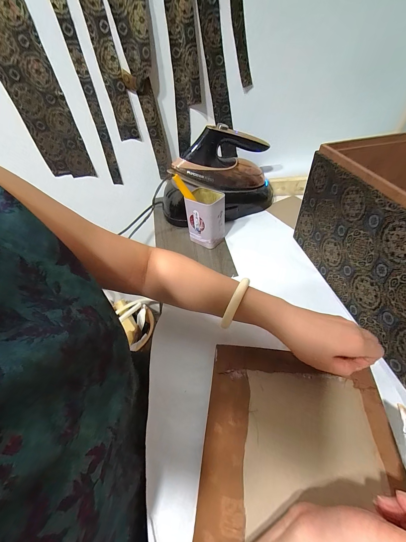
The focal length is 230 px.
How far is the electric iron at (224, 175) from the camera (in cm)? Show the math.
Opposite edges: (164, 191), (273, 192)
Physical size parallel to the image plane ≈ 26.2 cm
Size in pixels = sqrt((273 - 164)^2 + (192 - 191)^2) = 109 px
Distance from the camera = focal length * physical size / size in pixels = 230 * 26.2 / 109 = 55.3 cm
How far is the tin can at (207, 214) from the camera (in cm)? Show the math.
Opposite edges: (204, 187), (205, 247)
Physical size parallel to the image plane ≈ 13.3 cm
Size in pixels = sqrt((205 - 204)^2 + (247 - 187)^2) = 60 px
Distance from the camera = focal length * physical size / size in pixels = 230 * 13.3 / 60 = 51.0 cm
